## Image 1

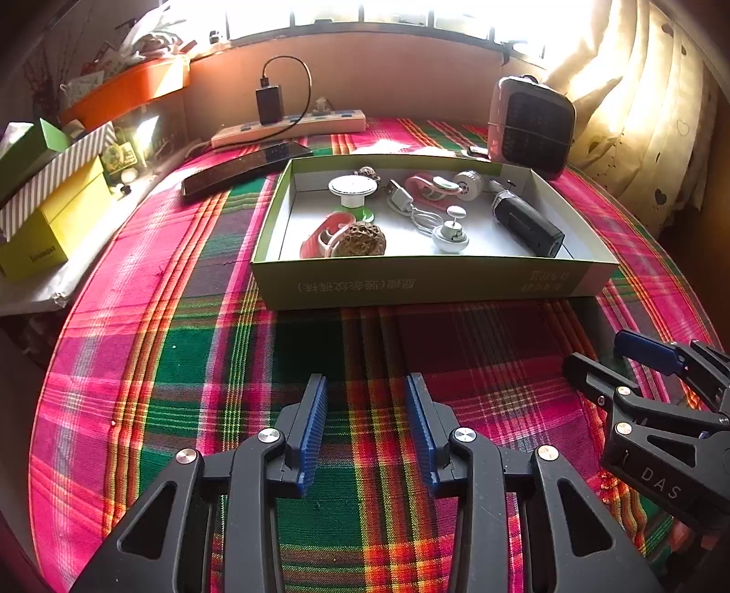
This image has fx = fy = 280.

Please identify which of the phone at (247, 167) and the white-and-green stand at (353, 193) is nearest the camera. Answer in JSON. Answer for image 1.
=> {"result": "white-and-green stand"}
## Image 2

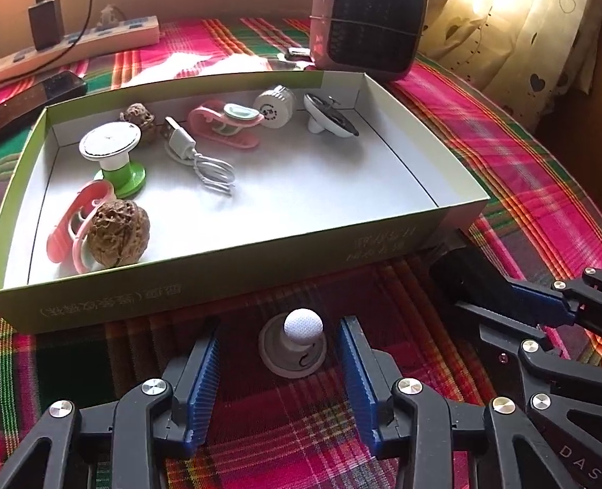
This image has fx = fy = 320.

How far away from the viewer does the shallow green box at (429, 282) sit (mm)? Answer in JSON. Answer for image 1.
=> {"result_mm": 142}
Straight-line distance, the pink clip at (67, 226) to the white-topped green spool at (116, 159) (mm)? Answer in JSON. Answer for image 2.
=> {"result_mm": 42}
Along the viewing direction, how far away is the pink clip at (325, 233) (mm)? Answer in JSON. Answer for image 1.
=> {"result_mm": 175}
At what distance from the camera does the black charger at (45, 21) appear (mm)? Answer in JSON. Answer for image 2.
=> {"result_mm": 228}
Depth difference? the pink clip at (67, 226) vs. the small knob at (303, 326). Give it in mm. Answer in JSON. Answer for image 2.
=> {"result_mm": 21}
